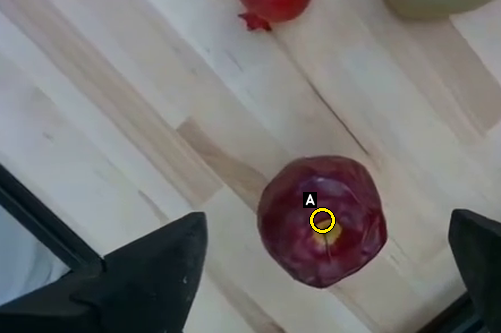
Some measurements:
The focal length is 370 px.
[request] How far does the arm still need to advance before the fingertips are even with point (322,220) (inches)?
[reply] roughly 2.2 inches
